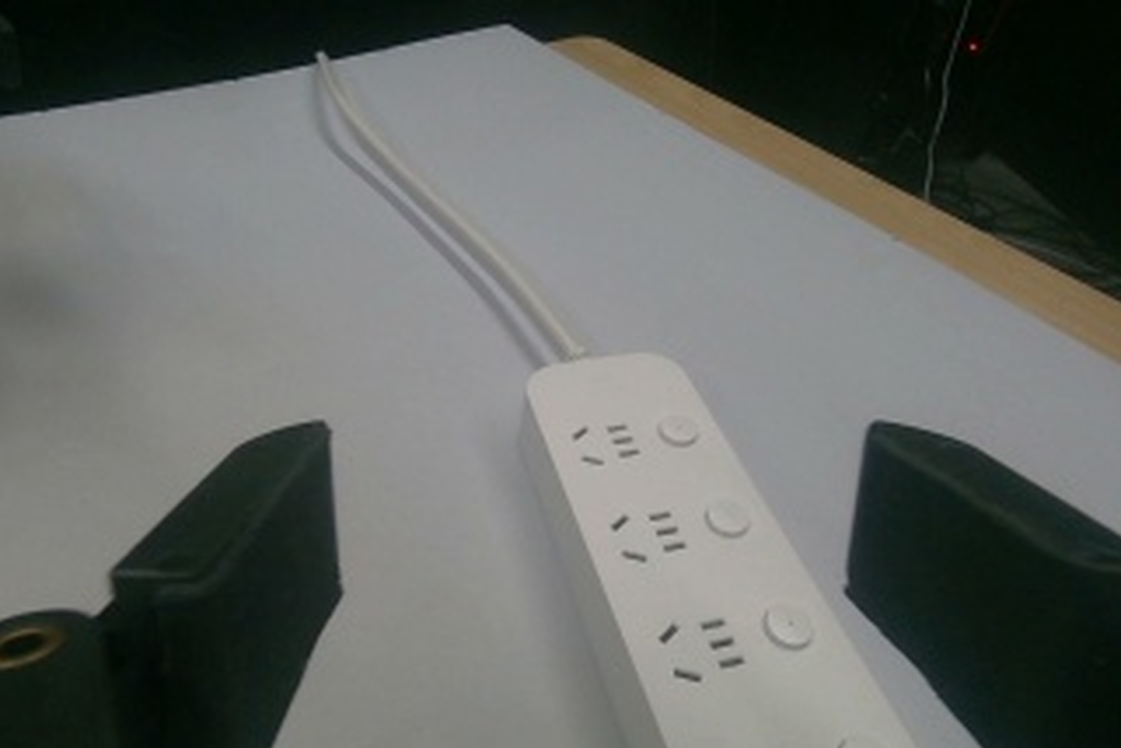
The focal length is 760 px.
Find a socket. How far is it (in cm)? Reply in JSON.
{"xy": [770, 742], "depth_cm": 20.1}
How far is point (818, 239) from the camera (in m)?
0.438
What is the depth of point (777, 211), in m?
0.457
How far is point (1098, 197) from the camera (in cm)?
162.4
